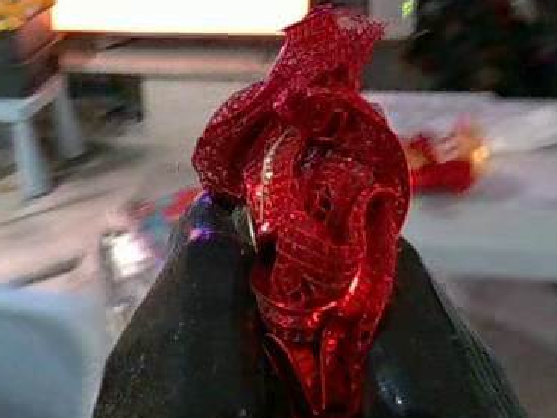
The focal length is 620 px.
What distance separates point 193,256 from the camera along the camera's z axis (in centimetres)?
6.5

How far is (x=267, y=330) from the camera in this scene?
0.062 meters

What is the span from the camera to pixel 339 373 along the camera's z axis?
61 mm

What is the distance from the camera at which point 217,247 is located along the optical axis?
0.219 feet

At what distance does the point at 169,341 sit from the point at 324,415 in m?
0.017

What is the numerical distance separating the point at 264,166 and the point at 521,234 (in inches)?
33.67

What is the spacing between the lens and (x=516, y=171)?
38.65 inches

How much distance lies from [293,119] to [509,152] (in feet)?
3.370

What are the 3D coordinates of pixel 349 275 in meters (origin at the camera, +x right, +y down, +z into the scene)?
(0.007, 0.007, 0.065)

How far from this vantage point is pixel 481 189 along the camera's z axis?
3.084ft

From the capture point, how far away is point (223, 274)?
6.4 cm

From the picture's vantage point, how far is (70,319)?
43.9 centimetres

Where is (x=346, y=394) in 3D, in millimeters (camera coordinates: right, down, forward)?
(6, 17, 60)

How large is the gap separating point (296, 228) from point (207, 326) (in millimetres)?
15

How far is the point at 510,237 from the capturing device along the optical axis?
85.8 cm

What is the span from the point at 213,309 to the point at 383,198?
2.4cm

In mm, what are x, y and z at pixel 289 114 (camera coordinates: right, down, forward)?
(1, -11, 74)
